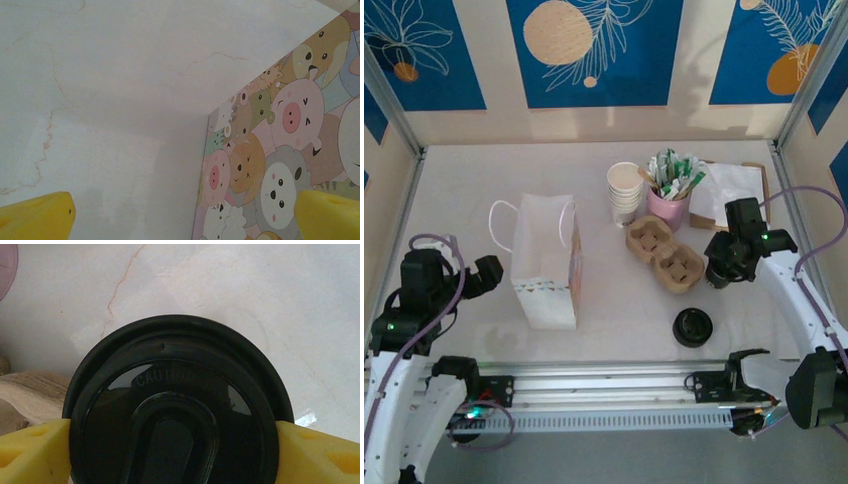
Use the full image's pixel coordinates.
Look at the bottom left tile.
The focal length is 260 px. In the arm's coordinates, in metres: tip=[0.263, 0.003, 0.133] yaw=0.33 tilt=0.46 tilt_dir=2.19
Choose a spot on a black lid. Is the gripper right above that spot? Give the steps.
Black lid: pixel (176, 399)
Where the gripper would land: (172, 433)
Offset right in the picture ≈ 0.002 m
Offset up in the picture ≈ 0.015 m
Picture right, in the arm's axes = (cos(yaw), sin(yaw)) = (cos(0.33), sin(0.33)) = (0.946, 0.324)
Picture up, in the arm's axes = (-sin(yaw), cos(yaw)) = (-0.324, 0.946)
Move = offset right · picture right + offset up · picture up = 0.002 · (0.946, 0.324) + 0.015 · (-0.324, 0.946) = (-0.003, 0.015) m
Goal = tip + move = (0.263, 0.003) + (-0.003, 0.015) = (0.260, 0.018) m
Length of the move = √((-0.003)² + 0.015²) = 0.015 m
Lined up (within 0.02 m)? 0.015 < 0.02, so yes
